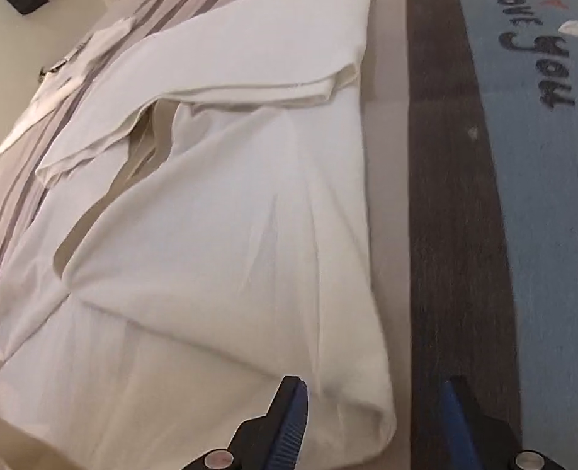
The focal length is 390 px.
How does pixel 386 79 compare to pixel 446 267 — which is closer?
pixel 446 267

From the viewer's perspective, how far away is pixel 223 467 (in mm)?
71

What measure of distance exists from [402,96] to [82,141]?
284 millimetres

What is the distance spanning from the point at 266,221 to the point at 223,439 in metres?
0.098

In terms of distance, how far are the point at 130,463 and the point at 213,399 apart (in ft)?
0.195

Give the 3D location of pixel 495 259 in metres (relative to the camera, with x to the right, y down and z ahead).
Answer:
(0.083, 0.008, 0.143)

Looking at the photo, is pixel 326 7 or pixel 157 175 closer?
pixel 157 175

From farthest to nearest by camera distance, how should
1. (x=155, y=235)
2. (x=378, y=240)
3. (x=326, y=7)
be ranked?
1. (x=326, y=7)
2. (x=155, y=235)
3. (x=378, y=240)

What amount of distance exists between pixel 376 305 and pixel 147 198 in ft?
0.479

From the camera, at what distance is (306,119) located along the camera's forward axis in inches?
8.49

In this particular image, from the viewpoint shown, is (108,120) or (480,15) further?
(108,120)

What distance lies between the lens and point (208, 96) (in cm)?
25.3

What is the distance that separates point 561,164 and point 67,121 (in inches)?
23.20

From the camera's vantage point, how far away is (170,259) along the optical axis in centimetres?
19.3

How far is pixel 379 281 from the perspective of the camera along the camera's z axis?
0.527 feet

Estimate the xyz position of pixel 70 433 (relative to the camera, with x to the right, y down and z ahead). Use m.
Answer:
(-0.129, 0.101, 0.172)

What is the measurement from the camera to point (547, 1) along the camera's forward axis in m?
0.211

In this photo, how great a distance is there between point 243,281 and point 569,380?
13.9 cm

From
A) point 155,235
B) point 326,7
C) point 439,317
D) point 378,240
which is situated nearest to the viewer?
point 439,317

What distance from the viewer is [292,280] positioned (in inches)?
6.37

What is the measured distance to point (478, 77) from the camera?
7.73 inches

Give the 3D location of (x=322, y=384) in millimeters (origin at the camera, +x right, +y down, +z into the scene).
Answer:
(11, 53, 132)

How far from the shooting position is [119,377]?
0.176m
